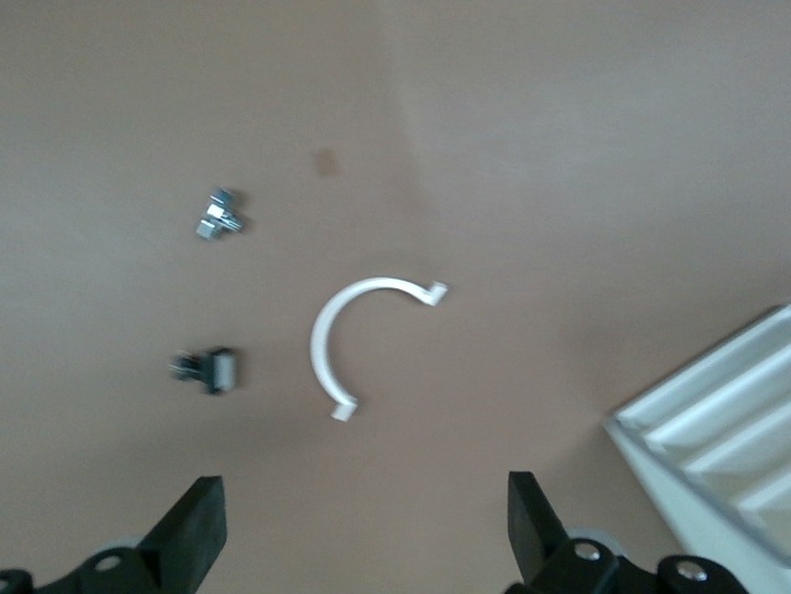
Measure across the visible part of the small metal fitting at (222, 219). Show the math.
Actual size ≈ 5.5 cm
Opposite edges: (214, 239), (233, 195)
Size in the image = √((233 - 214)² + (239 - 195)²) = 48 px
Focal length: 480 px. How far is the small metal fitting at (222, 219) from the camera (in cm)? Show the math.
Depth = focal length × actual size / size in the image = 480 × 5.5 / 48 = 55.0 cm
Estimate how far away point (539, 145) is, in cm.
54.7
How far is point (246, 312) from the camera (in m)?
0.560
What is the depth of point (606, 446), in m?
0.597
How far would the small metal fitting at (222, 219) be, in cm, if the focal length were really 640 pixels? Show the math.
Depth = focal length × actual size / size in the image = 640 × 5.5 / 48 = 73.3 cm
